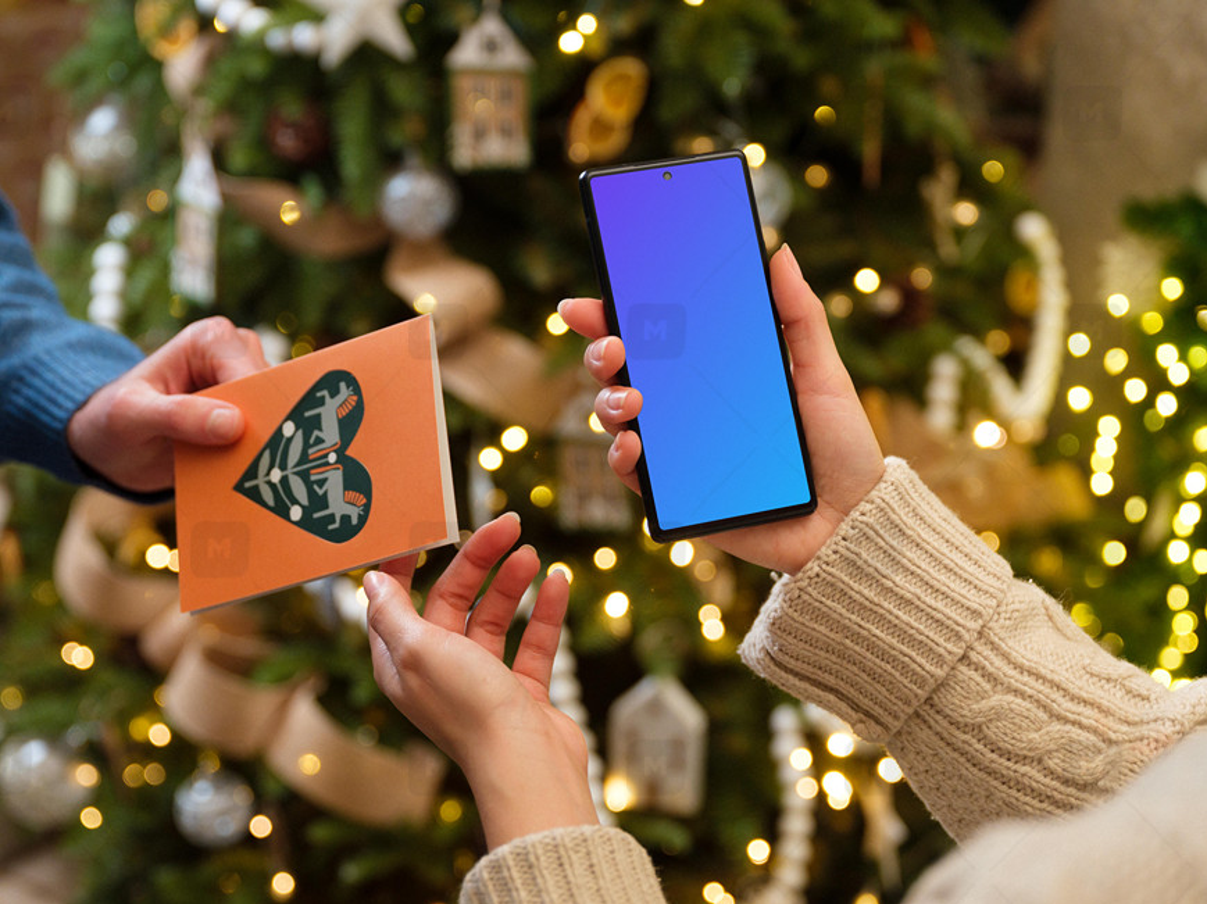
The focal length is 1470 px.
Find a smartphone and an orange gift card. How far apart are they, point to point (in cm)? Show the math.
Smartphone: at (699, 343), depth ≈ 59.8 cm
Orange gift card: at (318, 471), depth ≈ 59.0 cm
Difference in the image plane ≈ 16.2 cm
Depth difference = 59.8 − 59.0 = 0.8 cm
Total distance = √(difference in the image plane² + depth difference²) = √(16.2² + 0.8²) = 16.2 cm
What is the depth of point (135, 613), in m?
1.035
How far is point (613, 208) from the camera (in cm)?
59.7
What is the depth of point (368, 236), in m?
0.930
